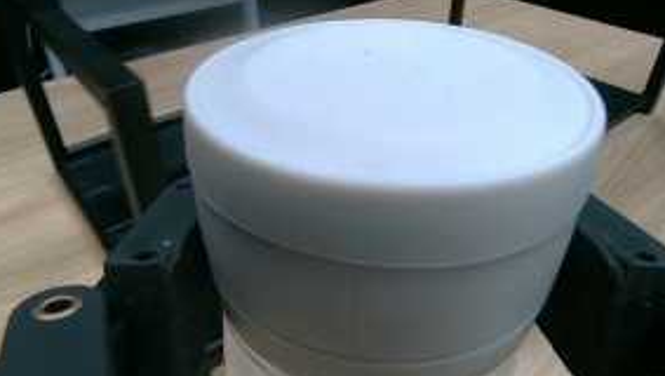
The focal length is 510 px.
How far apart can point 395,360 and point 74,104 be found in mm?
425

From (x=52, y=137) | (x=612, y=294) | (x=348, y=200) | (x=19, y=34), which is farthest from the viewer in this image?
(x=52, y=137)

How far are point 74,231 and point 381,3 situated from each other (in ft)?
1.623

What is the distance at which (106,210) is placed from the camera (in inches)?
11.03

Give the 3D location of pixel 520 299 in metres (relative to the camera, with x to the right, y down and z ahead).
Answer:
(0.021, 0.013, 0.059)

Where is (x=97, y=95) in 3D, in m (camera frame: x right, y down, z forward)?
(-0.061, -0.024, 0.129)

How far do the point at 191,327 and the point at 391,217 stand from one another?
4.2 centimetres

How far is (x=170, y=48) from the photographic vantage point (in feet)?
6.881

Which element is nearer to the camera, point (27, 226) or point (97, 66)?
point (97, 66)

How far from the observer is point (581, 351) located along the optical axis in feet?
0.253

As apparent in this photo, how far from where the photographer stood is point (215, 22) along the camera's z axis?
2.132 meters

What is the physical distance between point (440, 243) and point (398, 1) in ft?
2.156

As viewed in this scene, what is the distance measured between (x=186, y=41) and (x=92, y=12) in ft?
1.603

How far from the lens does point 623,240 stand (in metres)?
0.072

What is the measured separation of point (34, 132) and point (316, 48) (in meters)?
0.378

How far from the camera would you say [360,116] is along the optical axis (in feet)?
0.181

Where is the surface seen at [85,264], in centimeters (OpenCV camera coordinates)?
(-13.0, 4.0, 26.5)

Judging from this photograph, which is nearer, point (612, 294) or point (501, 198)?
point (501, 198)

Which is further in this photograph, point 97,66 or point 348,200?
point 97,66

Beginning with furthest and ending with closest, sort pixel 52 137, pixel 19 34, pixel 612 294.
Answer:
pixel 52 137
pixel 19 34
pixel 612 294

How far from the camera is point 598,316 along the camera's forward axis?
7.3 centimetres

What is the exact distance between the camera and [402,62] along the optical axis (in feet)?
0.214

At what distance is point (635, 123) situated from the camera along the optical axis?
1.291 feet
